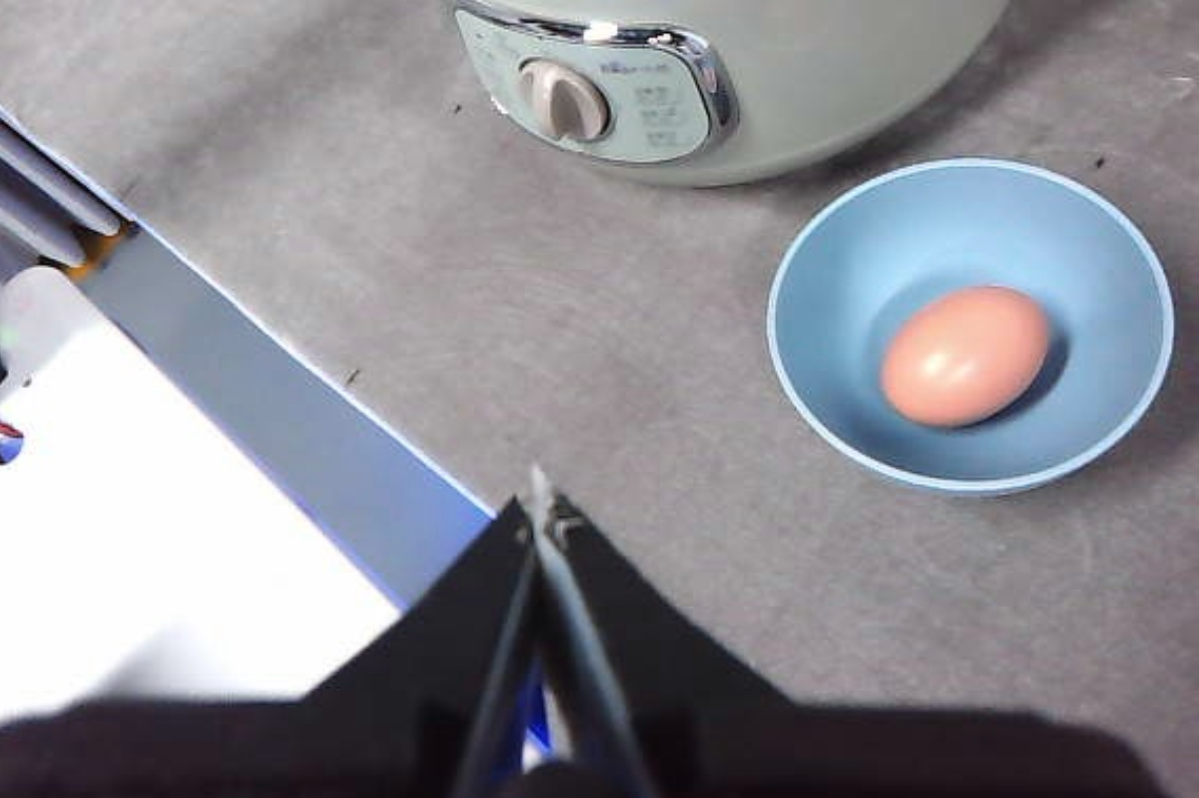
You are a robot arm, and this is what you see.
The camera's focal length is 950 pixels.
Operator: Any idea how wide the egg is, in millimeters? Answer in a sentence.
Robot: It measures about 58 millimetres.
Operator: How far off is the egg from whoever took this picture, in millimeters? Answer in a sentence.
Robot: It's about 321 millimetres away.
